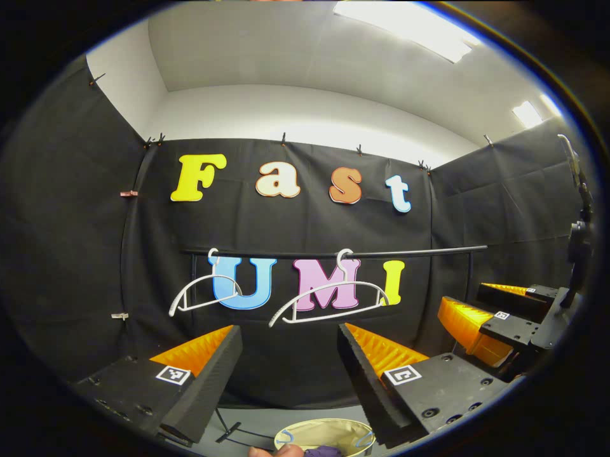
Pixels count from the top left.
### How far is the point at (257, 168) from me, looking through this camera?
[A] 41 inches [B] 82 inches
[A]

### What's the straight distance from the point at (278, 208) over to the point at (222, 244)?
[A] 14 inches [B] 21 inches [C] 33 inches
[A]

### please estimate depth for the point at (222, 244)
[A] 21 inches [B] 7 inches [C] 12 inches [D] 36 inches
[D]

